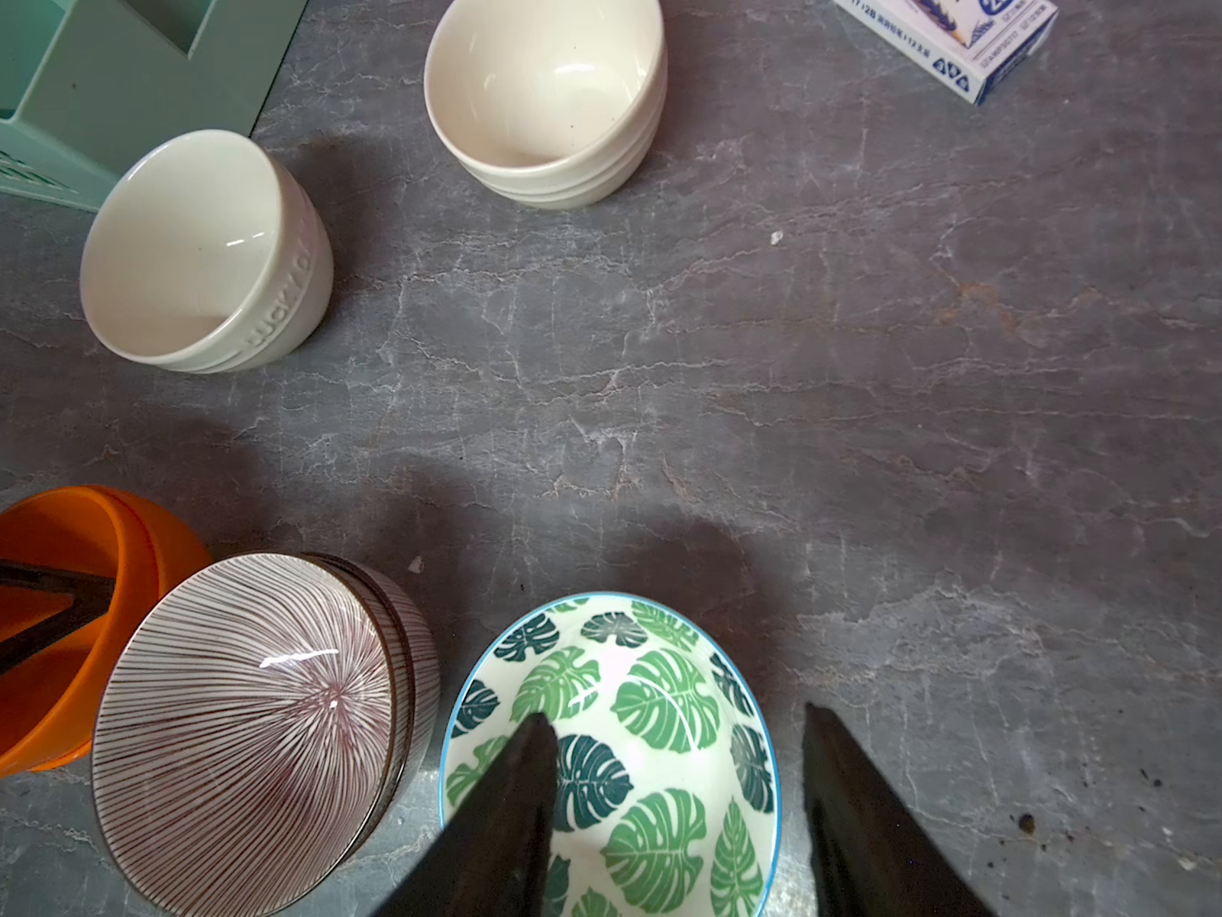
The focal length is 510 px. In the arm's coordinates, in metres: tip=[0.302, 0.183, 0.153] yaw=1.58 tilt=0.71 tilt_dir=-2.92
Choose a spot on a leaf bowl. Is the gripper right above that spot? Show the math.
Leaf bowl: pixel (667, 819)
Going straight down, the gripper lands at: (719, 668)
Offset right in the image ~ -0.027 m
Offset up in the image ~ -0.061 m
Image right, in the arm's axes = (cos(yaw), sin(yaw)) = (cos(1.58), sin(1.58)) = (-0.009, 1.000)
Image up, in the arm's axes = (-sin(yaw), cos(yaw)) = (-1.000, -0.009)
Move = offset right * image right + offset up * image up = -0.027 * (-0.009, 1.000) + (-0.061) * (-1.000, -0.009) = (0.061, -0.026) m
New position = tip + move = (0.302, 0.183) + (0.061, -0.026) = (0.363, 0.157) m
Distance to move = sqrt(0.061**2 + (-0.026)**2) = 0.066 m
Lined up (within 0.02 m)? 0.066 >= 0.02, so no
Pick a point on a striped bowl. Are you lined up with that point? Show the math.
Striped bowl: pixel (264, 727)
Going straight down, the gripper lands at: (719, 668)
Offset right in the image ~ -0.197 m
Offset up in the image ~ -0.031 m
Image right, in the arm's axes = (cos(yaw), sin(yaw)) = (cos(1.58), sin(1.58)) = (-0.009, 1.000)
Image up, in the arm's axes = (-sin(yaw), cos(yaw)) = (-1.000, -0.009)
Move = offset right * image right + offset up * image up = -0.197 * (-0.009, 1.000) + (-0.031) * (-1.000, -0.009) = (0.033, -0.197) m
New position = tip + move = (0.302, 0.183) + (0.033, -0.197) = (0.335, -0.014) m
Distance to move = sqrt(0.033**2 + (-0.197)**2) = 0.200 m
Lined up (within 0.02 m)? 0.200 >= 0.02, so no
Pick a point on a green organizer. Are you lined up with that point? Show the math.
Green organizer: pixel (76, 81)
Going straight down, the gripper lands at: (719, 668)
Offset right in the image ~ -0.317 m
Offset up in the image ~ 0.253 m
Image right, in the arm's axes = (cos(yaw), sin(yaw)) = (cos(1.58), sin(1.58)) = (-0.009, 1.000)
Image up, in the arm's axes = (-sin(yaw), cos(yaw)) = (-1.000, -0.009)
Move = offset right * image right + offset up * image up = -0.317 * (-0.009, 1.000) + 0.253 * (-1.000, -0.009) = (-0.250, -0.319) m
New position = tip + move = (0.302, 0.183) + (-0.250, -0.319) = (0.052, -0.136) m
Distance to move = sqrt((-0.250)**2 + (-0.319)**2) = 0.405 m
Lined up (within 0.02 m)? 0.405 >= 0.02, so no
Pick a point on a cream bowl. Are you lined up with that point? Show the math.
Cream bowl: pixel (544, 78)
Going straight down, the gripper lands at: (719, 668)
Offset right in the image ~ -0.094 m
Offset up in the image ~ 0.277 m
Image right, in the arm's axes = (cos(yaw), sin(yaw)) = (cos(1.58), sin(1.58)) = (-0.009, 1.000)
Image up, in the arm's axes = (-sin(yaw), cos(yaw)) = (-1.000, -0.009)
Move = offset right * image right + offset up * image up = -0.094 * (-0.009, 1.000) + 0.277 * (-1.000, -0.009) = (-0.276, -0.096) m
New position = tip + move = (0.302, 0.183) + (-0.276, -0.096) = (0.026, 0.087) m
Distance to move = sqrt((-0.276)**2 + (-0.096)**2) = 0.292 m
Lined up (within 0.02 m)? 0.292 >= 0.02, so no
